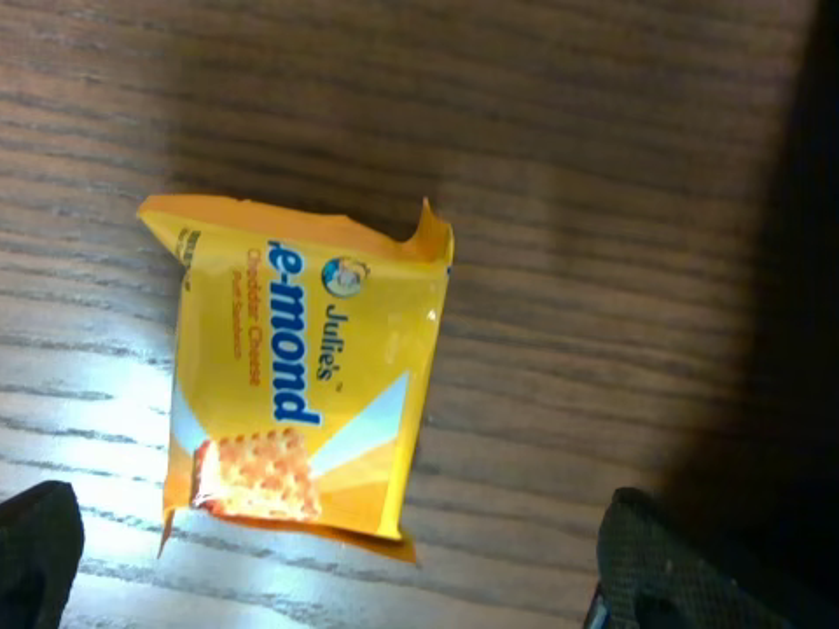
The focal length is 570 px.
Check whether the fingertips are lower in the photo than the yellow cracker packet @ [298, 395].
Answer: Yes.
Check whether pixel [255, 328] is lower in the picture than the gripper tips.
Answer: No.
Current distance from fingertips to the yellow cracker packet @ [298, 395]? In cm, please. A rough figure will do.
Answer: Roughly 2 cm.
